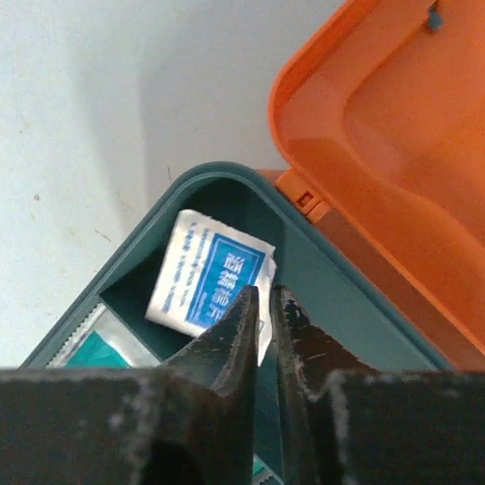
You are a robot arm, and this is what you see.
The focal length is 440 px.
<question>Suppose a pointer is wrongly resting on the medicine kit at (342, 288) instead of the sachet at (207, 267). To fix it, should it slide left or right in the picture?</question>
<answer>left</answer>
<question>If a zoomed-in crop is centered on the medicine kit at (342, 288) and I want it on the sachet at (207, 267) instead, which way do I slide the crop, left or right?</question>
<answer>left</answer>
